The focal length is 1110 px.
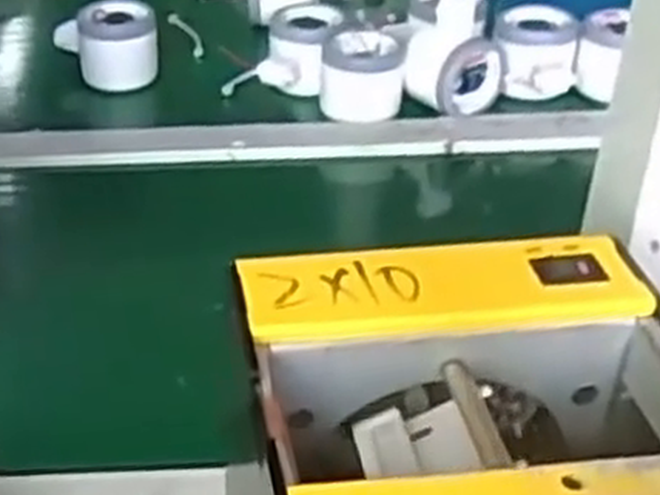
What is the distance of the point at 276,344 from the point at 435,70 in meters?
0.521

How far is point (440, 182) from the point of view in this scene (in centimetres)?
83.3

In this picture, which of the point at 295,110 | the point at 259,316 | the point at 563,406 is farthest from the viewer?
the point at 295,110

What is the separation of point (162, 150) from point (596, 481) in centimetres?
52.1

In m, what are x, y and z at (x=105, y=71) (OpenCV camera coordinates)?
(-0.168, -0.132, 0.822)

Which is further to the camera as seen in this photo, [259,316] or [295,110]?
[295,110]

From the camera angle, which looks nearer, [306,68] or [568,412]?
[568,412]

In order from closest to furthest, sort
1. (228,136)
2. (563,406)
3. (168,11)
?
(563,406) < (228,136) < (168,11)

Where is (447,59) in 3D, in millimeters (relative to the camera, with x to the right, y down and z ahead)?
(81, -130, 788)

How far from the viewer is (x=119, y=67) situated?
82.2 cm

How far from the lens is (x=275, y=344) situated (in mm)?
320

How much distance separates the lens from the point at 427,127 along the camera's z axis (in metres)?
0.776

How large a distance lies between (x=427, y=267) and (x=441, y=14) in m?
0.482

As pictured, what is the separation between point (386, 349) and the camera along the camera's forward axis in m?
0.331

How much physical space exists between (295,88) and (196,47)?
126mm

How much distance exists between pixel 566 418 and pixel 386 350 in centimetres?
6.8

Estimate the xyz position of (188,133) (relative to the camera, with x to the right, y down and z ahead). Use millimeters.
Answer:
(-97, -78, 757)

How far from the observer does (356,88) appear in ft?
2.629

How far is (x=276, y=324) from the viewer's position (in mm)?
322

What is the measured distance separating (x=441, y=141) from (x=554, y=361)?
435 millimetres

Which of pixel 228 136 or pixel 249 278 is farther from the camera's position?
pixel 228 136

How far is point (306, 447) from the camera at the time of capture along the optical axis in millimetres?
338

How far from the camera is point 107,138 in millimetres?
752
